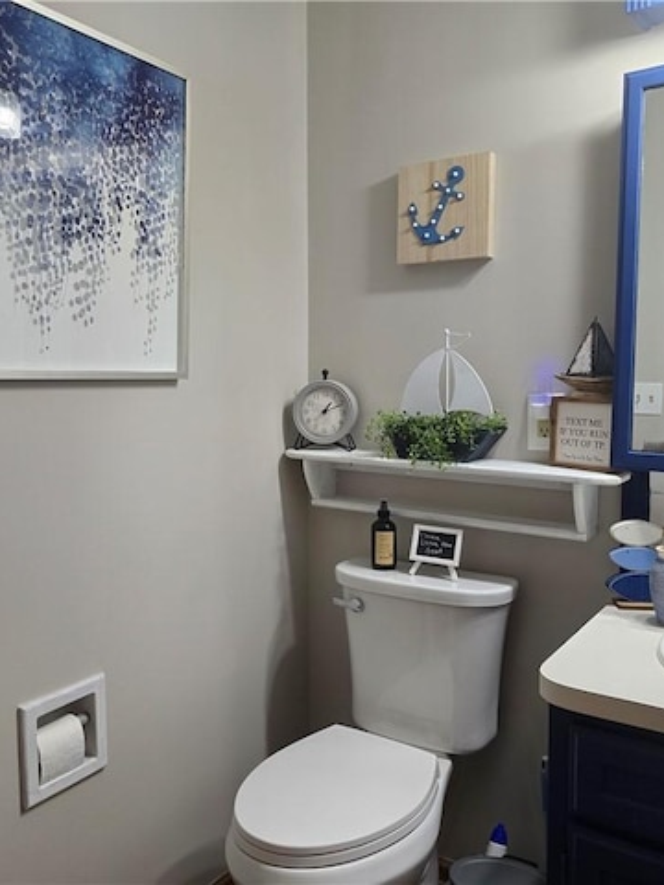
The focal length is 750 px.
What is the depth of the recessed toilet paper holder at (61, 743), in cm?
144.9
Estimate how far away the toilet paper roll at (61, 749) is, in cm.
143.9
